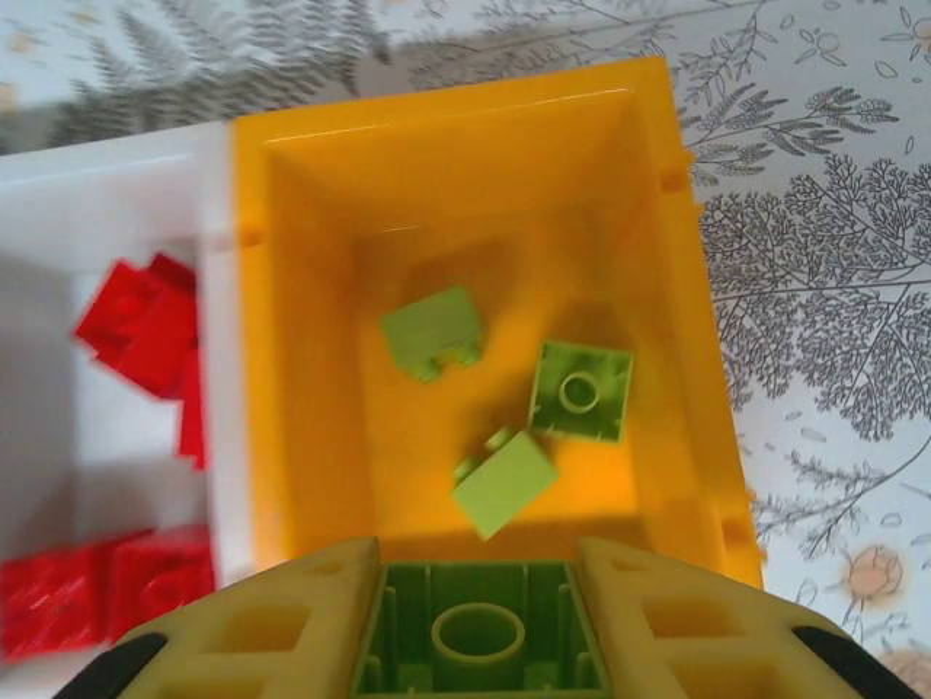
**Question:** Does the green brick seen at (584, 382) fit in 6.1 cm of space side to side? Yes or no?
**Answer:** Yes.

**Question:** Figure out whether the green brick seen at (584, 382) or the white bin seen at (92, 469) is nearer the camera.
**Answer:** The green brick.

